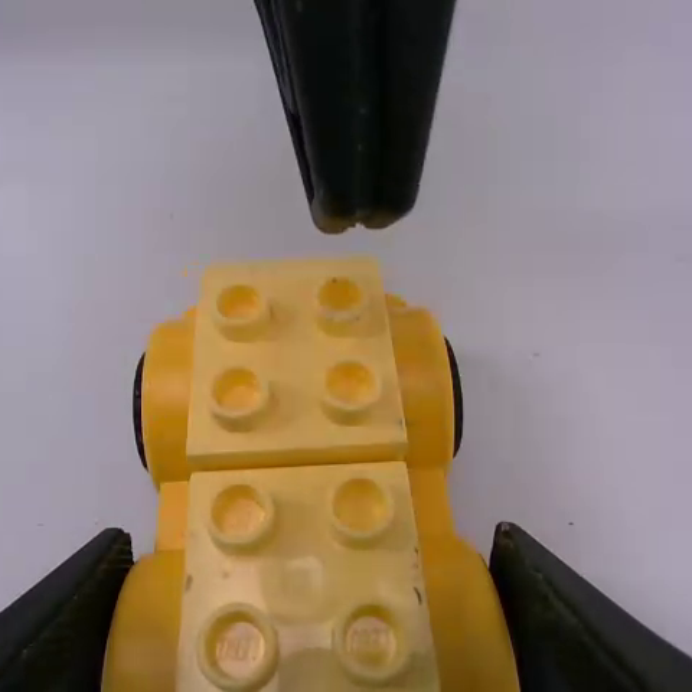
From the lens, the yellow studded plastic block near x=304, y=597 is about 7.2 centimeters away.
